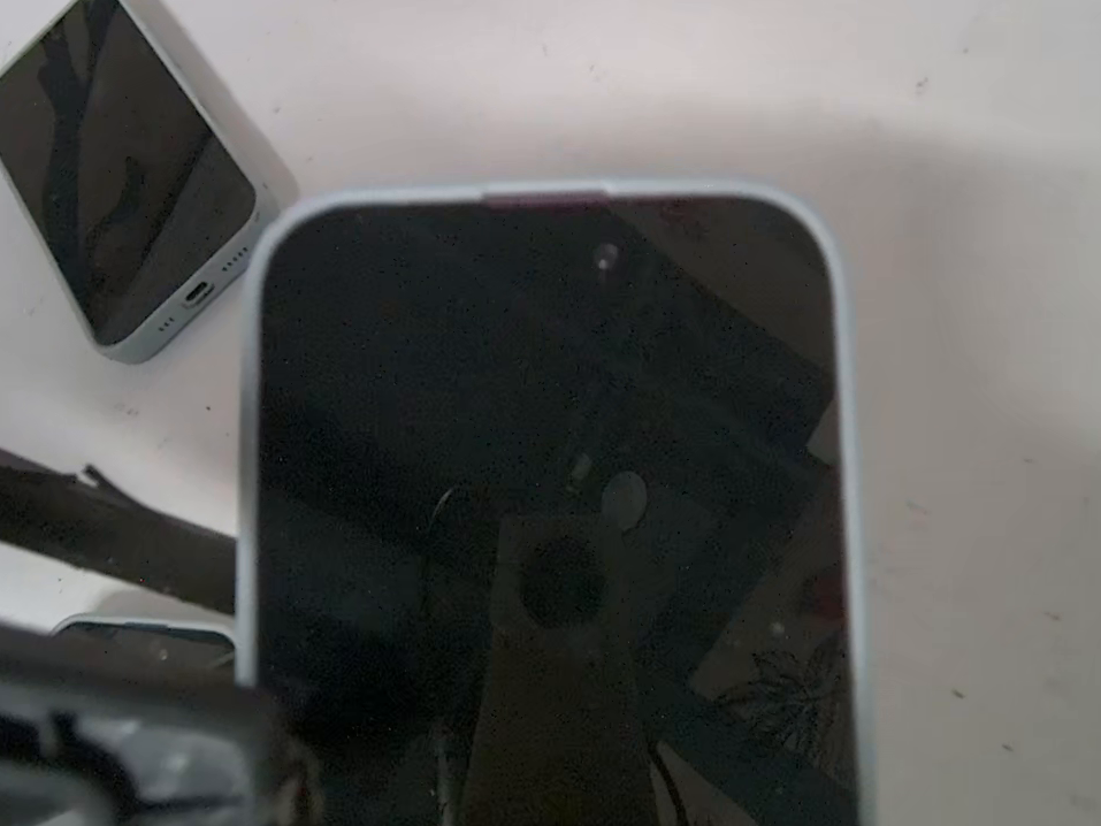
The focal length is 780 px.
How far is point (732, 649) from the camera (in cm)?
9.4
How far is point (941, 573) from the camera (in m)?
0.171
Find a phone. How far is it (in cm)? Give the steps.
Position in the image: (145, 209)
Opposite edges: (38, 232), (203, 110)
Size in the image = sqrt((203 - 38)^2 + (232 - 110)^2) = 205 px
Real size: about 7.2 cm
Depth = focal length * real size / size in the image = 780 * 7.2 / 205 = 27.4 cm
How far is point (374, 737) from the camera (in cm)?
9.3
